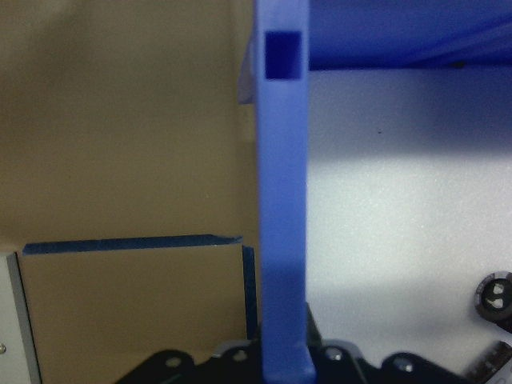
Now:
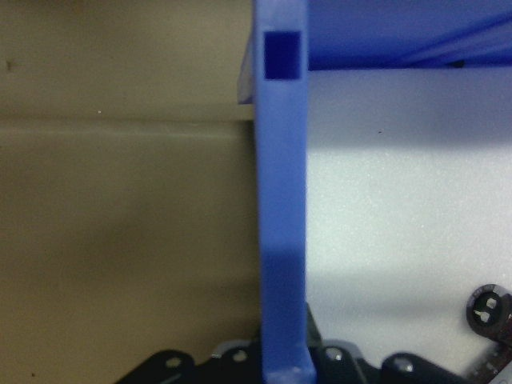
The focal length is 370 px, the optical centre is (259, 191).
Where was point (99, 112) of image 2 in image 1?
out of view
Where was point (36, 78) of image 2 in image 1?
out of view
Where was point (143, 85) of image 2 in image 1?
out of view
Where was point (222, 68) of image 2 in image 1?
out of view
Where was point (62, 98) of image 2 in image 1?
out of view
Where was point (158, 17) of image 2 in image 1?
out of view
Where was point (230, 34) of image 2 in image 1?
out of view
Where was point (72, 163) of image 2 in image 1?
out of view
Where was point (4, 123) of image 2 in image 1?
out of view
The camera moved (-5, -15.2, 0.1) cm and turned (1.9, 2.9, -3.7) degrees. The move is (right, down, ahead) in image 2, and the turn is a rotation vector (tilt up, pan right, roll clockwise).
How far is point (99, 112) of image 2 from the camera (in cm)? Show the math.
Match in image 1: out of view, so can't triangulate
Depth by eye ≈ 24.2 cm
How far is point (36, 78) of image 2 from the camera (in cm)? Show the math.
Match in image 1: out of view, so can't triangulate
Depth by eye ≈ 23.6 cm
